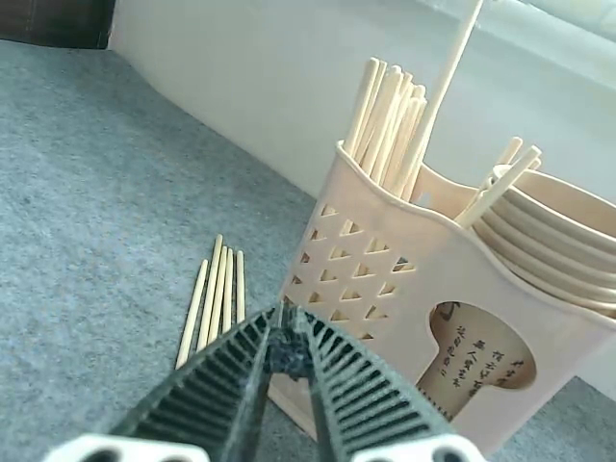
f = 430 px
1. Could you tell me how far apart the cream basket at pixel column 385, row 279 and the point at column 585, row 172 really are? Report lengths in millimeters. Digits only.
288
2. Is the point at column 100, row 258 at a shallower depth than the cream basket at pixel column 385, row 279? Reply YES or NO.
NO
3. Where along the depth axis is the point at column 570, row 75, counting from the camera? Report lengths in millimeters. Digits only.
379
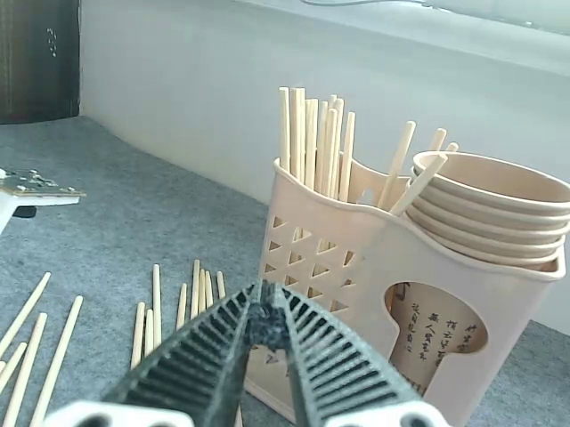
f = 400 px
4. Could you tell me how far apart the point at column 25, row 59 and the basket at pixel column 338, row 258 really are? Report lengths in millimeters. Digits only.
635
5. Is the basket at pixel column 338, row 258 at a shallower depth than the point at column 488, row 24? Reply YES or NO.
YES
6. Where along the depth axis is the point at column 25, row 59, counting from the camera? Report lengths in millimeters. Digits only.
602
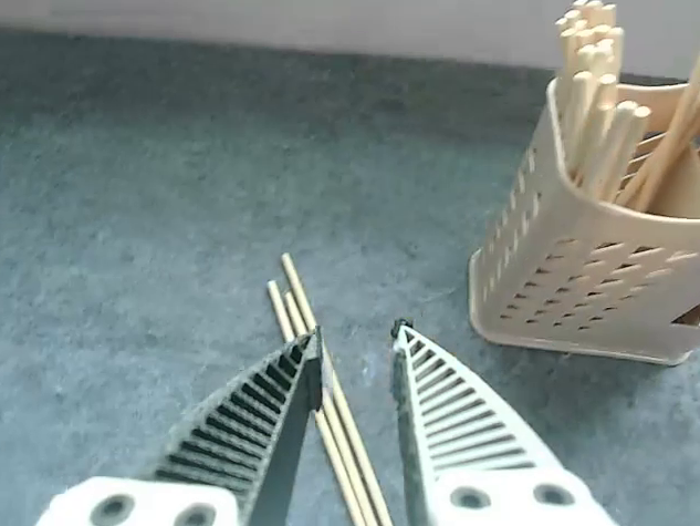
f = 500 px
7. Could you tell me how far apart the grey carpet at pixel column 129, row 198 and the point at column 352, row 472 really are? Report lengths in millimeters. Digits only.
249
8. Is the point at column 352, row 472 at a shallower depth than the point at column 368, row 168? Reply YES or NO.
YES
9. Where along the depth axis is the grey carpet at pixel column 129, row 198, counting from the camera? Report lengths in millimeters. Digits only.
370
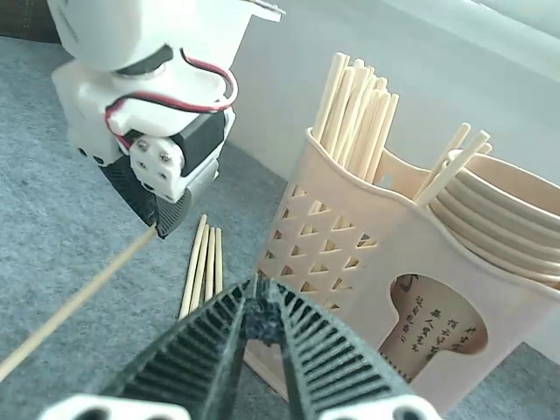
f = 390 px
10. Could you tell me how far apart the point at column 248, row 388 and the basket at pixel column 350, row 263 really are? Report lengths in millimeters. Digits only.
111
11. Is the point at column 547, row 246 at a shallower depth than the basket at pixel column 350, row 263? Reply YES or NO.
YES
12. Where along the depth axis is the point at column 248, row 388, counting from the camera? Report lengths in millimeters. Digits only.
253
